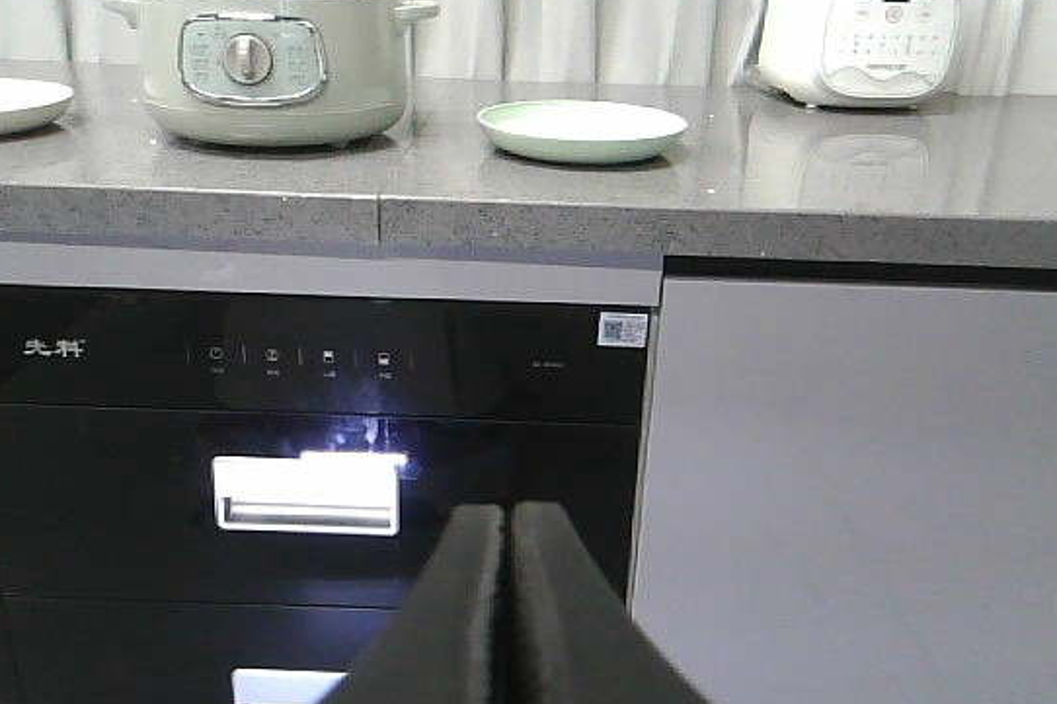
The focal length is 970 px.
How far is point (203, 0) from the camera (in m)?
0.805
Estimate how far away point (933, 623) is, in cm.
90.8
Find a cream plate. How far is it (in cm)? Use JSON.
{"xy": [547, 119], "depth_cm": 98.6}
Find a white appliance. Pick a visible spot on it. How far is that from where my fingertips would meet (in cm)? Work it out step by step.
Where the fingertips would meet: at (508, 577), depth ≈ 12.0 cm
White appliance: at (859, 28), depth ≈ 109.9 cm
Ahead = object depth − fingertip depth = 109.9 − 12.0 = 97.9 cm
Right of the fingertips ≈ 39.7 cm
Down from the fingertips ≈ -37.9 cm
Total distance = √(ahead² + right² + down²) = √(97.9² + 39.7² + (-37.9)²) = 112.2 cm
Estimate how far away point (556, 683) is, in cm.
7.9
